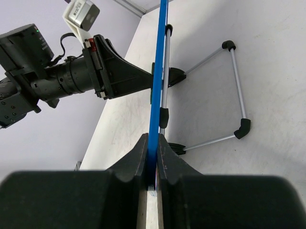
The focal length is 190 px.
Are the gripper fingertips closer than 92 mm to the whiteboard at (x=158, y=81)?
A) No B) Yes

B) Yes

